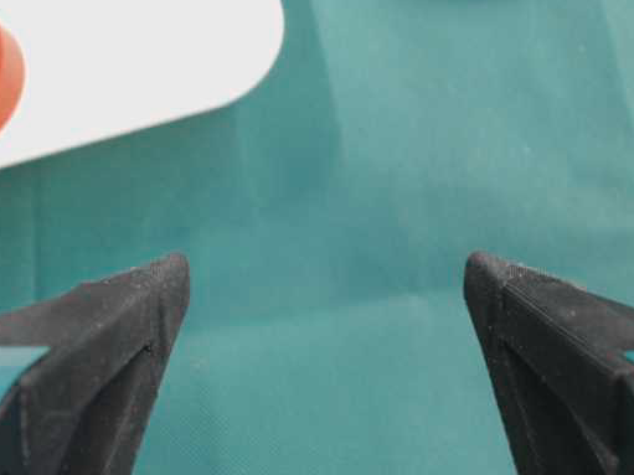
Q: how far away is the surface at (307, 397) from the camera in this shot
Use centimeters. No need to be exact.
A: 29
Q: need distance the surface at (307, 397) to the surface at (442, 315)
Use centimeters. No need to be exact.
A: 6
Q: What's the range from the camera to the surface at (486, 391)? Use centimeters. No need to be exact.
A: 28
Q: From this vantage point, how far off is the surface at (489, 454)? Use centimeters. No need to be exact.
A: 28
Q: Does the surface at (227, 128) lie farther from the camera than the surface at (437, 411)?
A: Yep
Q: Estimate the true distance between the surface at (227, 128) and the surface at (437, 411). Use centimeters. No need to be exact.
A: 14
